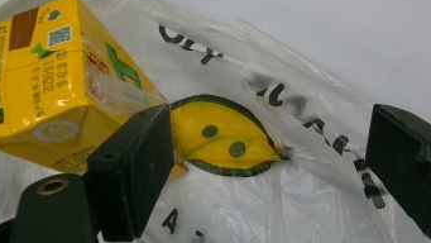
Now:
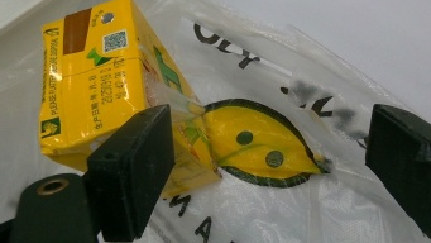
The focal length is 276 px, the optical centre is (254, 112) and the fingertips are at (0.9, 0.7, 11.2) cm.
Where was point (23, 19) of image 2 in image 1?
out of view
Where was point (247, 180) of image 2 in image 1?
[212, 171]
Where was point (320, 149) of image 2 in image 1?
[279, 137]
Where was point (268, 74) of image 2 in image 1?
[228, 68]
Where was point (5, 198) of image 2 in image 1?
out of view
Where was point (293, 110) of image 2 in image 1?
[253, 102]
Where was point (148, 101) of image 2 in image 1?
[91, 89]
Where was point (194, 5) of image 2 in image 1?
[149, 4]
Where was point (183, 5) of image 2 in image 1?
[140, 5]
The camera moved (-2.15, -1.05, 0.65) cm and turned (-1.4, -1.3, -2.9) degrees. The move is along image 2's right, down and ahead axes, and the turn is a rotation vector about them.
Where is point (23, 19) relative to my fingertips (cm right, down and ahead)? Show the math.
Match in image 1: out of view, so can't triangulate
Depth by eye ≈ 16.6 cm
Right of the camera ≈ -14.1 cm
Down from the camera ≈ -5.6 cm
From the fingertips = (right, down, depth) - fingertips = (-14.1, -5.6, 16.6) - (0.9, 0.7, 11.2) = (-15.0, -6.3, 5.4) cm
If I closed now, would that point be between the fingertips? no
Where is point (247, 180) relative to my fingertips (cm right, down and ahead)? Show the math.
Match in image 1: (212, 171)
Lens distortion: small
With the camera's turn undone = (212, 171) rotated by (1.4, 1.3, 2.9) degrees = (216, 162)
Shift in x = 216 - 247 = -31 px
Pixels from centre = 216 - 254 = -38 px
Depth = (focal length · move right - pixels from centre · move ahead) / shift = (276 · (-2.15) - (-38) · 0.65) / (-31) = (-593.4 - (-24.7)) / (-31) = -568.7 / (-31) = 18.3 cm
Right of the camera = (x - centre x) · depth / focal length = (247 - 254) · 18.3 / 276 = -0.5 cm
Down from the camera = (y - centre y) · depth / focal length = (180 - 112) · 18.3 / 276 = 4.5 cm
From the fingertips = (right, down, depth) - fingertips = (-0.5, 4.5, 18.3) - (0.9, 0.7, 11.2) = (-1.4, 3.8, 7.1) cm
If I closed now, would that point be between the fingertips? no
